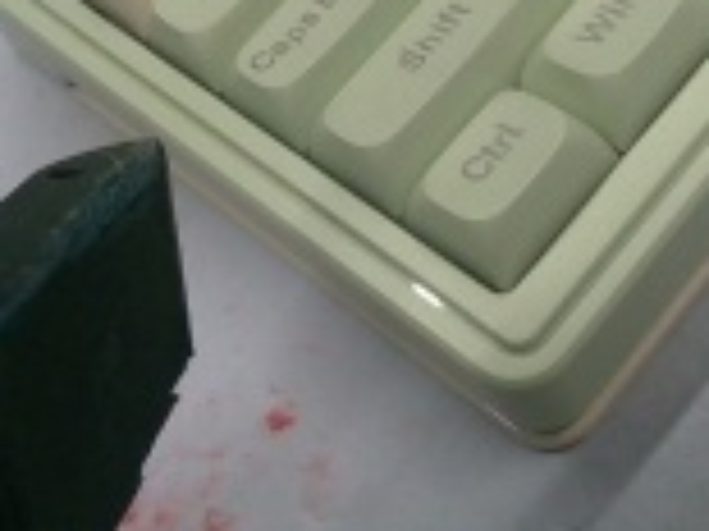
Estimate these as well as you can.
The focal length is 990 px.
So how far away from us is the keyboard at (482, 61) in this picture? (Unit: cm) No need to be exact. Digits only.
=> 13
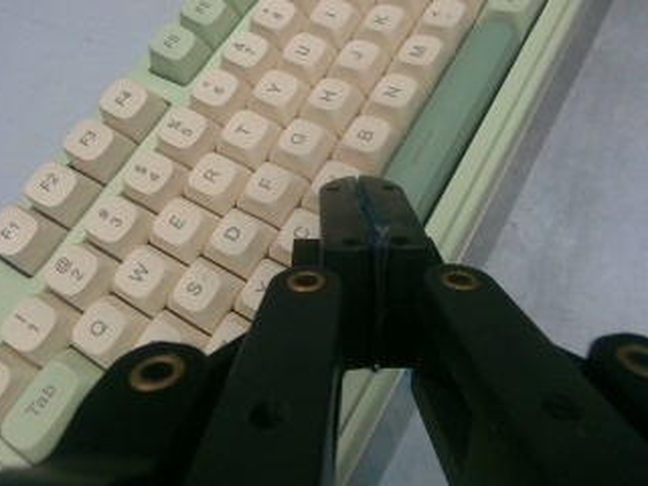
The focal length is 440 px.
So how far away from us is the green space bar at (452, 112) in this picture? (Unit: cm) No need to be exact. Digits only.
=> 14
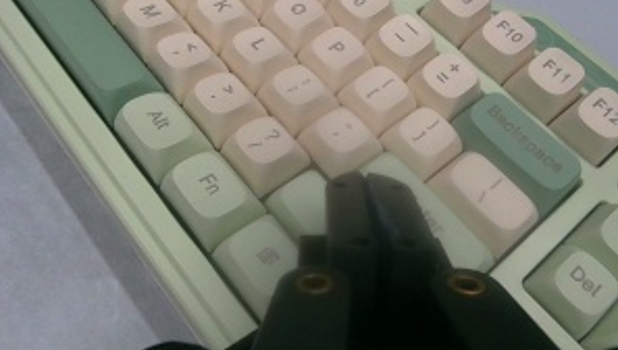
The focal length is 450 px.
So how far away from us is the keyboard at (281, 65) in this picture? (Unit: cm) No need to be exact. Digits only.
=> 13
